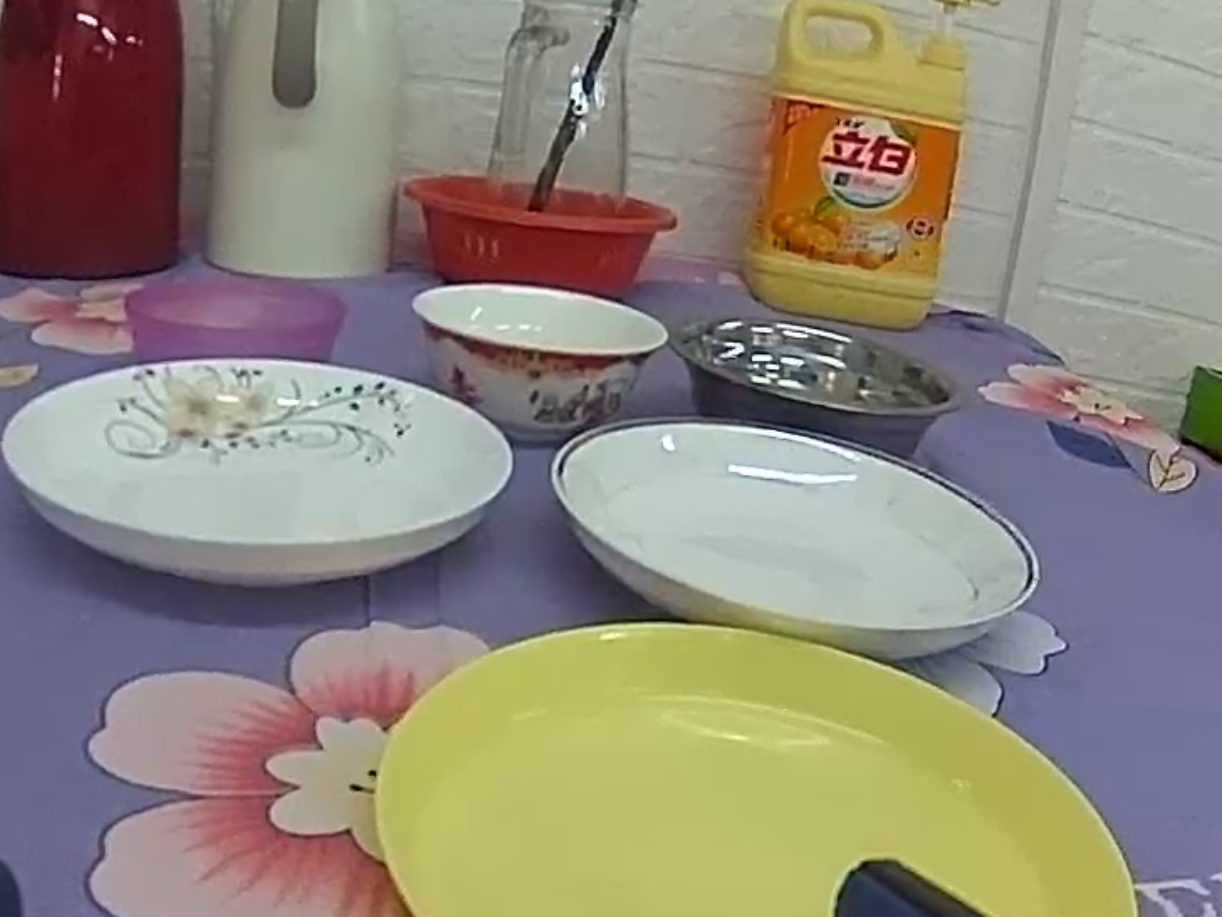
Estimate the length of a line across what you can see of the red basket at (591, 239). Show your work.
Real size ≈ 14.5 cm
Edge pixels: (427, 224), (650, 245)
Size in the image = √((650 − 427)² + (245 − 224)²) = 224 px
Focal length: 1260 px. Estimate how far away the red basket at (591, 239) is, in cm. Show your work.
Depth = focal length × real size / size in the image = 1260 × 14.5 / 224 = 81.6 cm
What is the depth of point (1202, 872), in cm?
29.5
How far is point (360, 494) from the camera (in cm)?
46.5
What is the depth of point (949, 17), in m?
0.80
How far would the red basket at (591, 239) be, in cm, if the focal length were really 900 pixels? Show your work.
Depth = focal length × real size / size in the image = 900 × 14.5 / 224 = 58.3 cm
